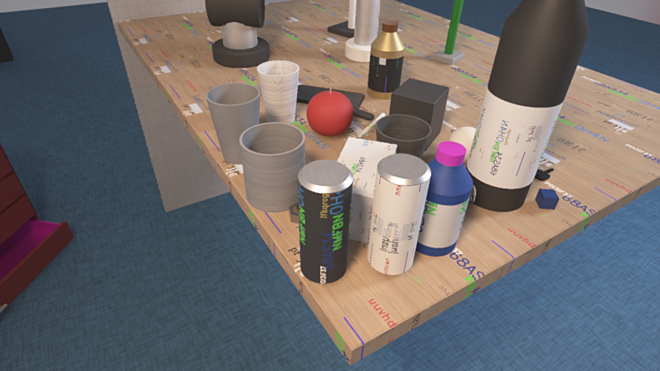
**what depth is the spot at pixel (619, 302) at
Use inches.**
53 in.

**Estimate the camera's range to the spot at pixel (443, 40). Use inches.**
45 in.

**Length of the straight line joining the cube at (546, 199) and the cup at (233, 115)? Use inches.**
17 in.

**which of the spot at pixel (176, 154) and the key at (543, 174) does the camera see from farther away**
The spot at pixel (176, 154).

**I want to know how far the cup at (233, 115) is from the camera. Use inches.**
23 in.

